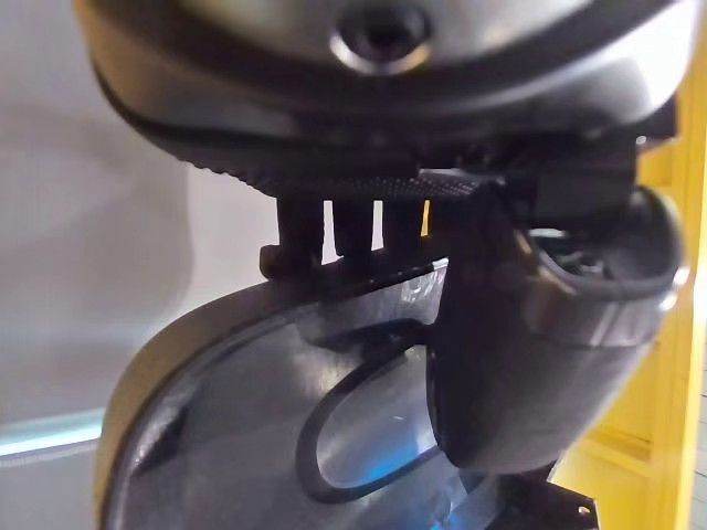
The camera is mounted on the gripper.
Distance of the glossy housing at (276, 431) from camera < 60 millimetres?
No
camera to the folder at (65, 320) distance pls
Not in view
